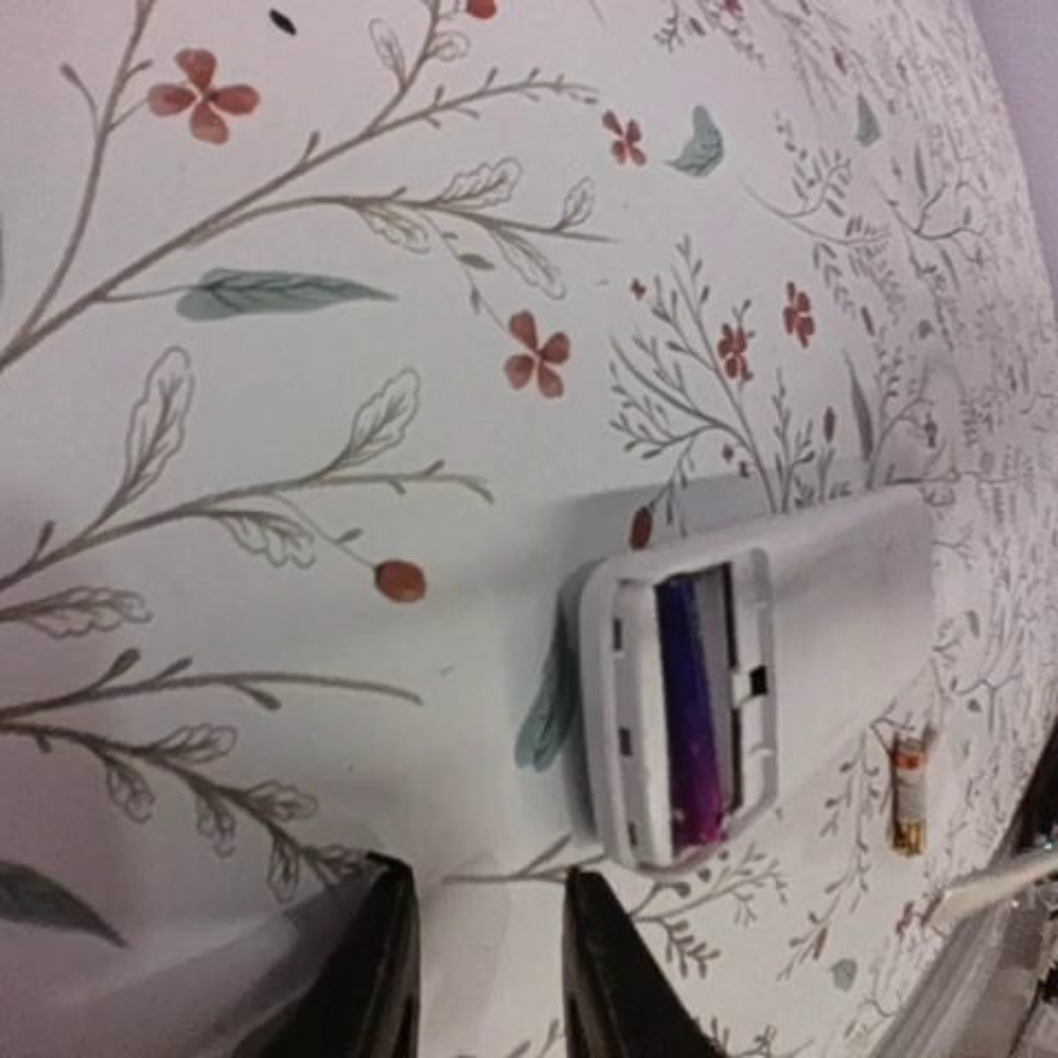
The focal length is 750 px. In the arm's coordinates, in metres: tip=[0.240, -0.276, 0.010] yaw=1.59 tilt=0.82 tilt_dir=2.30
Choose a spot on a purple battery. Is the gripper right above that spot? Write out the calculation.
Purple battery: pixel (697, 792)
Going straight down, the gripper lands at: (449, 878)
Offset right in the image ≈ 0.035 m
Offset up in the image ≈ 0.009 m
Image right, in the arm's axes = (cos(yaw), sin(yaw)) = (cos(1.59), sin(1.59)) = (-0.019, 1.000)
Image up, in the arm's axes = (-sin(yaw), cos(yaw)) = (-1.000, -0.019)
Move = offset right * image right + offset up * image up = 0.035 * (-0.019, 1.000) + 0.009 * (-1.000, -0.019) = (-0.010, 0.035) m
New position = tip + move = (0.240, -0.276) + (-0.010, 0.035) = (0.230, -0.241) m
Distance to move = sqrt((-0.010)^2 + 0.035^2) = 0.036 m
Lined up (within 0.02 m)? 0.036 >= 0.02, so no
